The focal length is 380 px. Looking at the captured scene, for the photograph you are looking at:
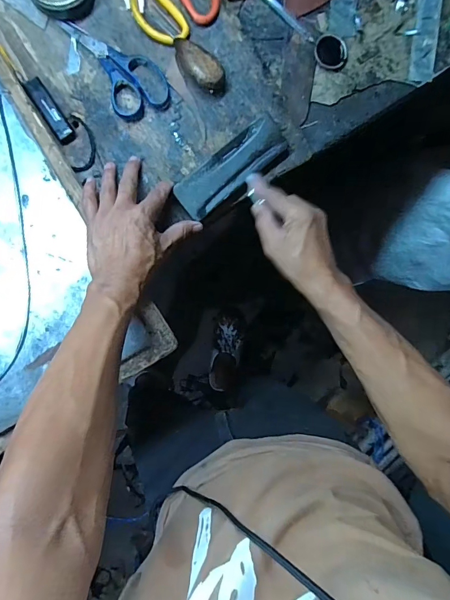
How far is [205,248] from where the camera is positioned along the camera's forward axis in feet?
4.29

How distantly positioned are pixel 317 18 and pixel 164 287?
94.5 cm

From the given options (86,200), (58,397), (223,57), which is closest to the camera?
(58,397)

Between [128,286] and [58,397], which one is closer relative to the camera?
[58,397]

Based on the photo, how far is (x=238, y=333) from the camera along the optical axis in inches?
51.75

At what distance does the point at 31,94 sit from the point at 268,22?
1.018 ft

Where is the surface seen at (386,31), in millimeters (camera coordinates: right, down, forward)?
(212, -351, 515)

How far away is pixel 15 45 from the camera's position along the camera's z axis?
0.47 metres

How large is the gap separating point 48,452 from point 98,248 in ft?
0.75

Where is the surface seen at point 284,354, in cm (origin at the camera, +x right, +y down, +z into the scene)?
(21.7, 19.8, 140.4)

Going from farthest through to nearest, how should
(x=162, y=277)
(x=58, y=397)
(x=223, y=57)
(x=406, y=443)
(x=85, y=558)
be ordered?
(x=162, y=277)
(x=223, y=57)
(x=406, y=443)
(x=58, y=397)
(x=85, y=558)

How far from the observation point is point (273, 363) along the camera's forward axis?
55.95 inches

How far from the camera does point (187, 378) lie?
1346mm

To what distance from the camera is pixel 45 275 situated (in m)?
0.44

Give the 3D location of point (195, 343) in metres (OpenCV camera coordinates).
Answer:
(-0.105, 0.155, 1.351)

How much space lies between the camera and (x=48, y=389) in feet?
0.94

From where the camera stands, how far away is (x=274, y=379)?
1.42 m

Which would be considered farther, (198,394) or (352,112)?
(198,394)

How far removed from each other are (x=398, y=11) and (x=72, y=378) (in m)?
0.60

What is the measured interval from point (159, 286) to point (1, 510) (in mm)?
1118

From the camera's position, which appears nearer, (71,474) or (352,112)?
(71,474)

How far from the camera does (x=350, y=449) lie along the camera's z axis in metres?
0.51

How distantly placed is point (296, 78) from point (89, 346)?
0.43 m
